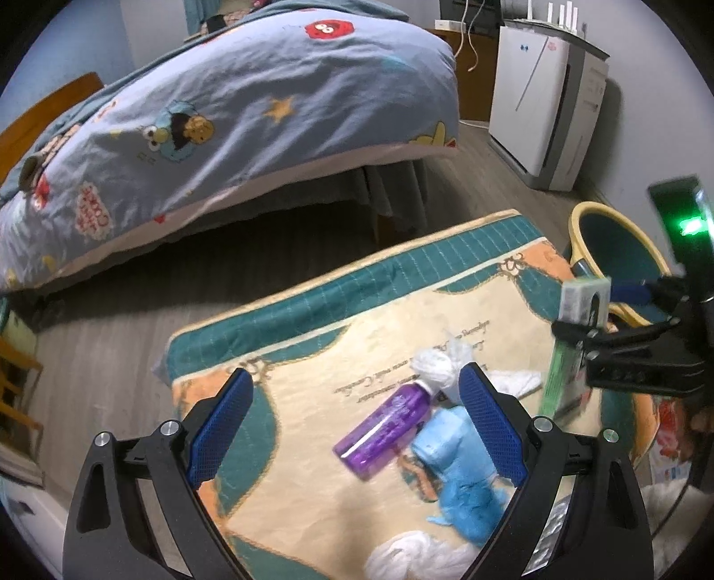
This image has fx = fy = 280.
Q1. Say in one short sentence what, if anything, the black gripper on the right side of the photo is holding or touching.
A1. It is holding a green and white box-like item.

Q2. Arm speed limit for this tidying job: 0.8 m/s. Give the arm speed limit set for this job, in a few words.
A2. 0.8 m/s

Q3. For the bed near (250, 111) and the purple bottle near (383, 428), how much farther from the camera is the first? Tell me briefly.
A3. Close to 14.2 centimeters.

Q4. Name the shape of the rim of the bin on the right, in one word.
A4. Round

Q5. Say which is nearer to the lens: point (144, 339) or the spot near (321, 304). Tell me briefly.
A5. The spot near (321, 304) is nearer.

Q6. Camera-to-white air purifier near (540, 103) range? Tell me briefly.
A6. Roughly 55.8 centimeters.

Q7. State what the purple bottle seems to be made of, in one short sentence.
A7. The purple bottle seems to be made of plastic.

